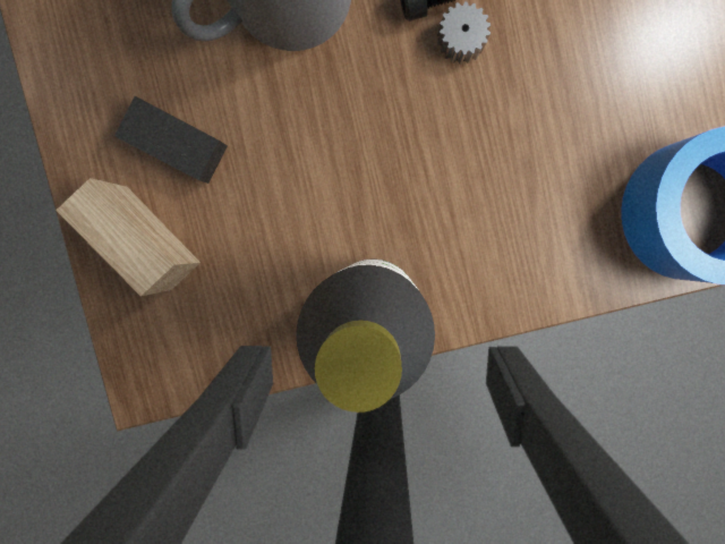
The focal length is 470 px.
### Depth to the block @ 128,236, please.
Around 327 mm

### ok so the bottle @ 365,347 and the gear @ 463,33, which one is further away from the camera in this shot
The gear

### depth of the spot at 209,218
Around 369 mm

### The spot at 344,262 is how far from the camera?
Around 365 mm

### Need the closer of the spot at 723,516 and the spot at 73,52 to the camera.
The spot at 73,52

